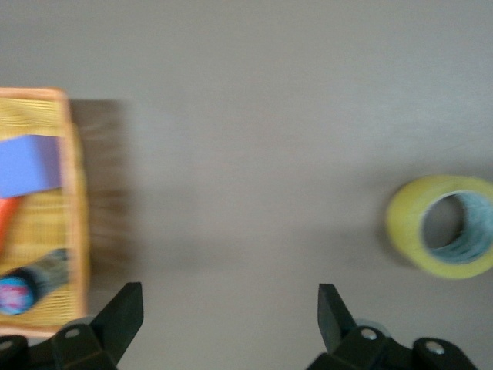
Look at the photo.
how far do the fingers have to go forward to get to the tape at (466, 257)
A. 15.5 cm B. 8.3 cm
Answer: A
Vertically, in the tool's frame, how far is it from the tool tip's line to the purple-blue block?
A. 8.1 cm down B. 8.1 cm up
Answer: B
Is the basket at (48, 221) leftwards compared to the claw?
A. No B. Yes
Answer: B
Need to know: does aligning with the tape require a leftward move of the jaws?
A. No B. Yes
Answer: A
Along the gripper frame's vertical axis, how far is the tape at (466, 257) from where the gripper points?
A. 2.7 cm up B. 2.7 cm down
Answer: B
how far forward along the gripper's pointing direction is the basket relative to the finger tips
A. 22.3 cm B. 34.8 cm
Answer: A
